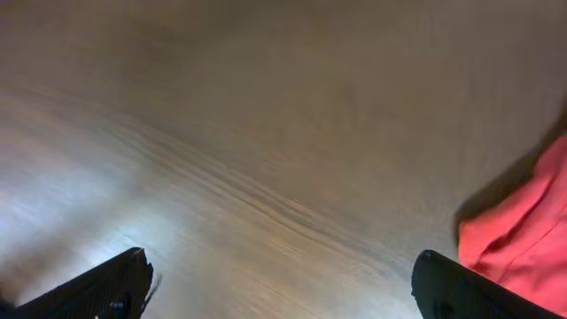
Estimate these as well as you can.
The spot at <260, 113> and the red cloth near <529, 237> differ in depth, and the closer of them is the red cloth near <529, 237>.
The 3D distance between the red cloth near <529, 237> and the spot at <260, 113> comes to 27 centimetres.
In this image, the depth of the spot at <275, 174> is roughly 32 centimetres.
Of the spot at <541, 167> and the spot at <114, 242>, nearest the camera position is the spot at <541, 167>.
